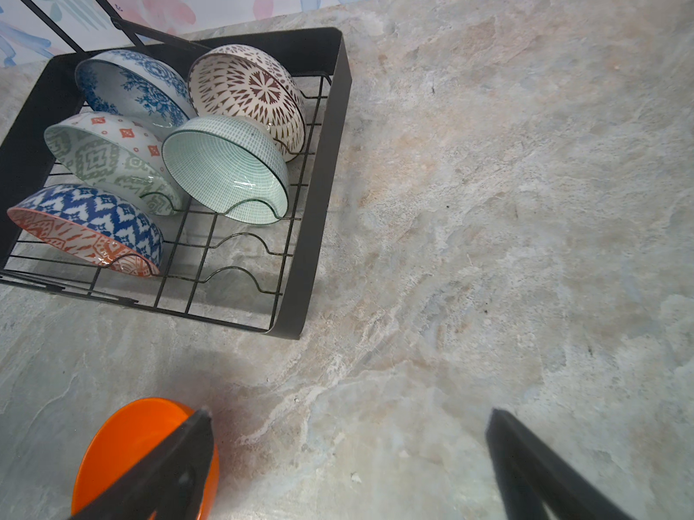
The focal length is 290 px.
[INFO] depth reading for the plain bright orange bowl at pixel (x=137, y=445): 9.9 inches
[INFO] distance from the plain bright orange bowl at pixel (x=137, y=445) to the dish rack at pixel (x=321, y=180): 10.5 inches
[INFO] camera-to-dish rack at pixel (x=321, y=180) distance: 10.5 inches
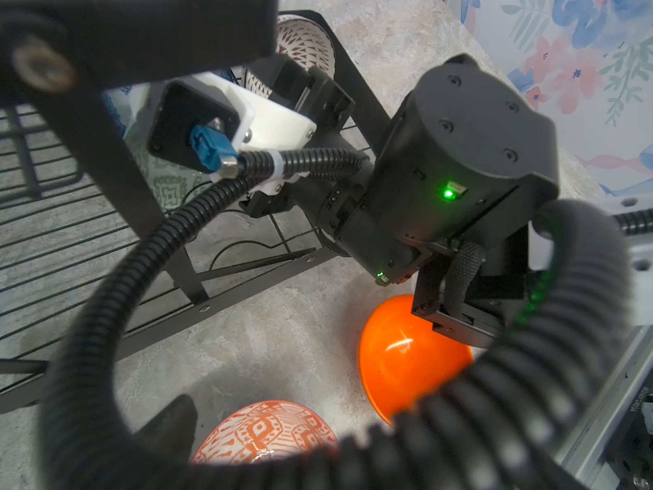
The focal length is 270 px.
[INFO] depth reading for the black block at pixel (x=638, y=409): 13.1 inches
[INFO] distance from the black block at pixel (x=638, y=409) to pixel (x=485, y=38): 26.7 inches
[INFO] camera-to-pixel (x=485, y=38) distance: 24.1 inches
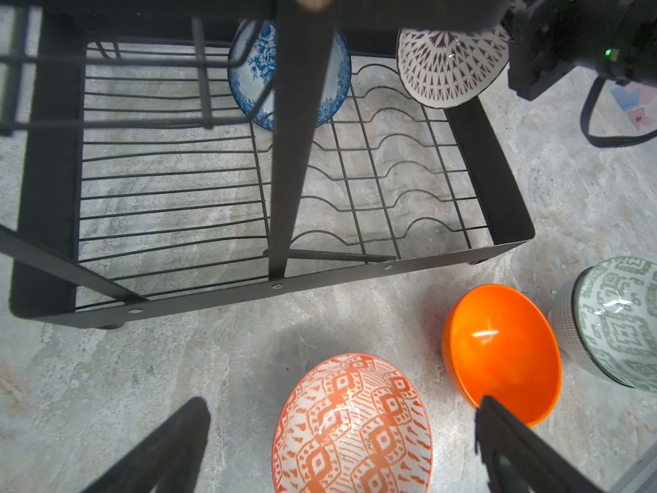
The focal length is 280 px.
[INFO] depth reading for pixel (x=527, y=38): 7.4 inches
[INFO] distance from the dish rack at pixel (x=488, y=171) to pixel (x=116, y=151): 15.5 inches
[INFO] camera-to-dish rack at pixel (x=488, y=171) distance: 12.2 inches
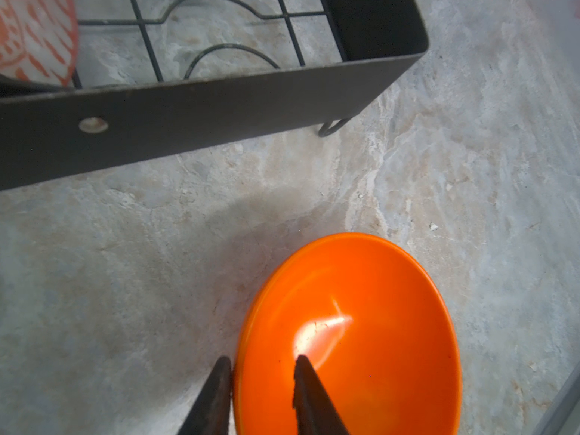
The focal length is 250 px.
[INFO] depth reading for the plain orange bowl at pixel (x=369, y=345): 5.4 inches
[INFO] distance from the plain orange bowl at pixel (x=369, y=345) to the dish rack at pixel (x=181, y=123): 5.4 inches
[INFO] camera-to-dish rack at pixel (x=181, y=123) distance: 3.9 inches
